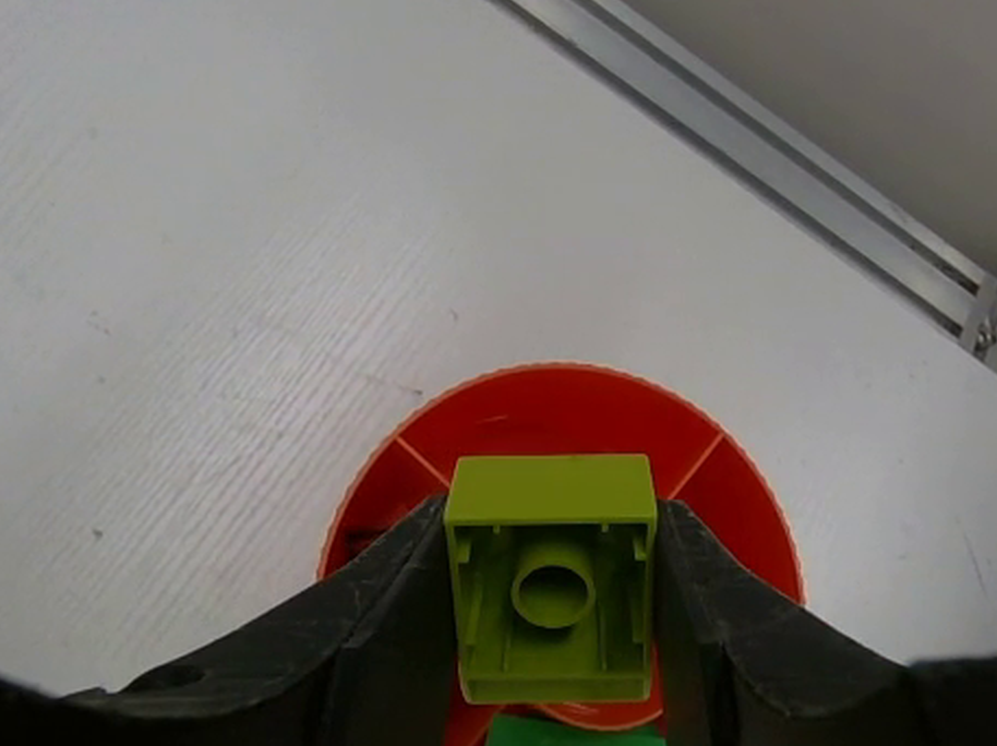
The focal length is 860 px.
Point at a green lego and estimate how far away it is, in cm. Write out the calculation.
Pixel: (548, 533)
Endpoints: (549, 456), (549, 701)
Apparent span = 701 - 456 = 245 px
Physical span ≈ 3.9 cm
Depth = focal length × physical span / apparent span = 860 × 3.9 / 245 = 13.7 cm
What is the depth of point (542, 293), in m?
0.369
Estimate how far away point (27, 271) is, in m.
0.306
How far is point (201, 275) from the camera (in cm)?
32.5
